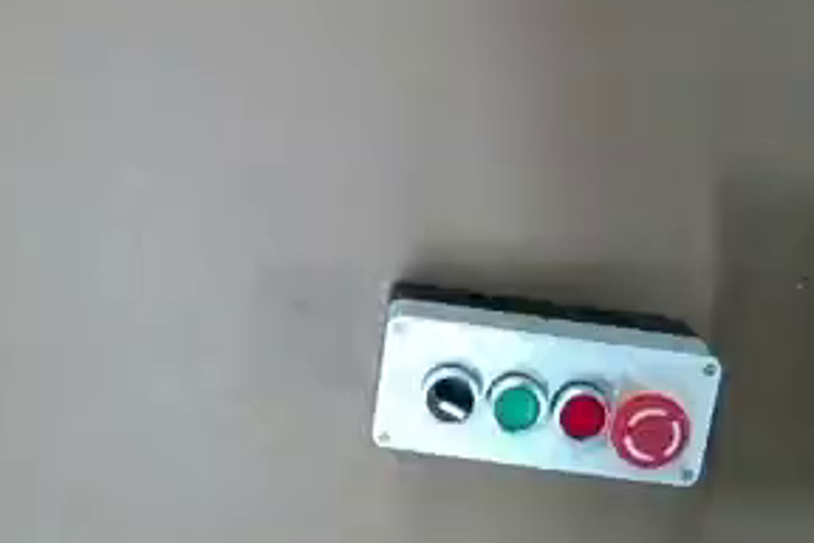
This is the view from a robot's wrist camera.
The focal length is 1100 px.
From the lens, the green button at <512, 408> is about 0.55 m away.
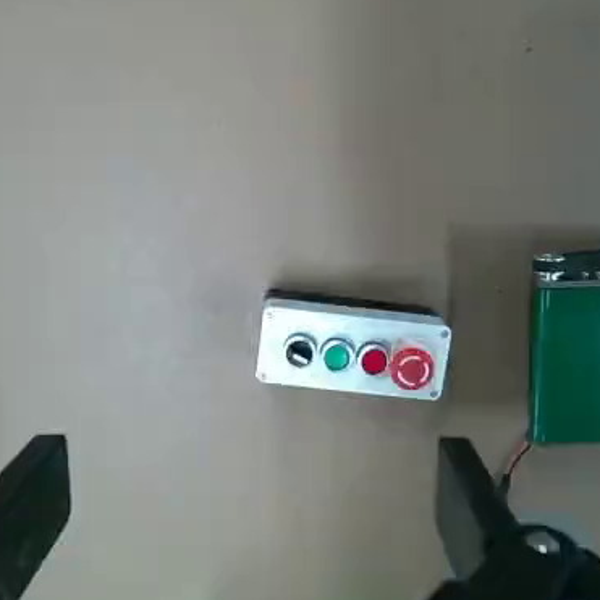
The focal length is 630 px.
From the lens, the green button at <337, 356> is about 0.55 m away.
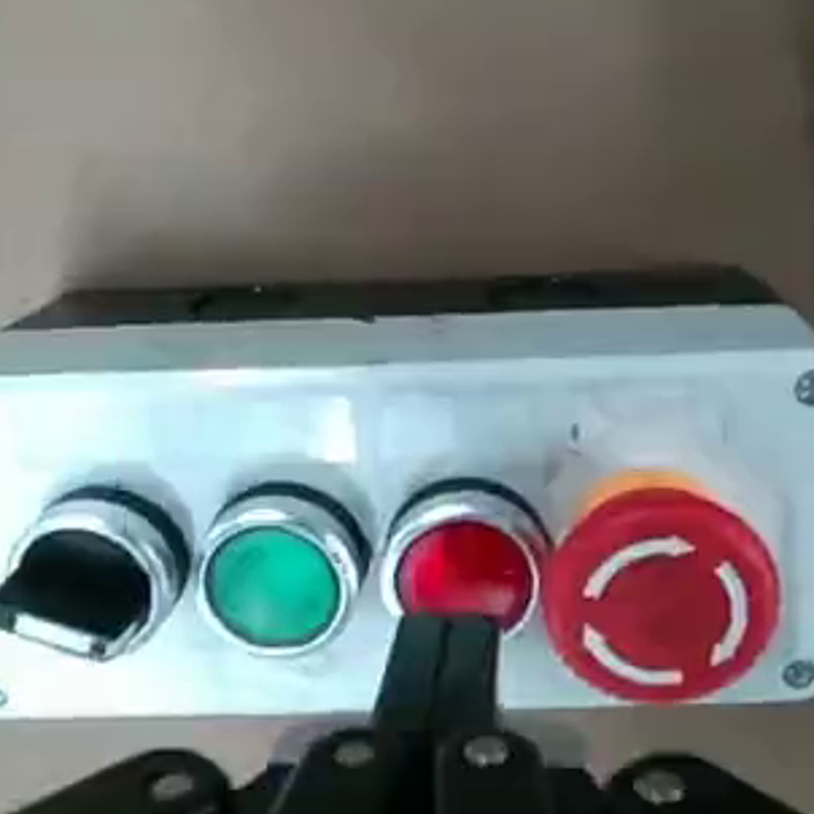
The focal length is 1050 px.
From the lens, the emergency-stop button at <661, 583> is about 0.17 m away.
